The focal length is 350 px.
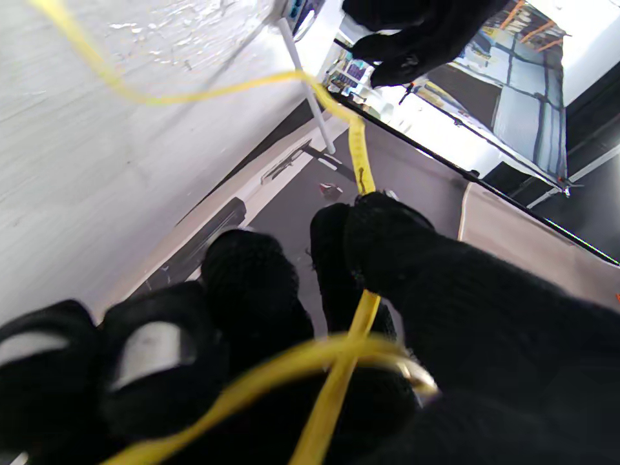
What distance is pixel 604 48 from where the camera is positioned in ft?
12.651

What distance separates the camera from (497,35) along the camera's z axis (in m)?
2.381

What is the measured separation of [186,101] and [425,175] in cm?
84.1

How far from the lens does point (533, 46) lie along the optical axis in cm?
243.0

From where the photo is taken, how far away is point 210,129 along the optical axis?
514 mm

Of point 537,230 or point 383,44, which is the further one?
point 537,230

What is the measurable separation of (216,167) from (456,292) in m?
0.620

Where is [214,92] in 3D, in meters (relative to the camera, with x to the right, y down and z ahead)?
(-0.124, -0.180, 0.453)

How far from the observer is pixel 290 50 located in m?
0.505

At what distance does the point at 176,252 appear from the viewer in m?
0.633

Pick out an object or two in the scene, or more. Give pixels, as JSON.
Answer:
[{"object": "cable", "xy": [343, 362]}]

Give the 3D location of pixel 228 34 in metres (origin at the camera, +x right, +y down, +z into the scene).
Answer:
(-0.093, -0.226, 0.401)

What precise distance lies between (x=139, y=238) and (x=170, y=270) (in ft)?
0.405

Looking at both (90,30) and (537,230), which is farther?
(537,230)

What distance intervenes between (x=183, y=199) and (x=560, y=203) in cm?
477.0

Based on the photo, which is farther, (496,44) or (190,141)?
(496,44)

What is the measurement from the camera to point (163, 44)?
0.309 metres

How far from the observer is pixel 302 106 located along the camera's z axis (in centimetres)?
101.4
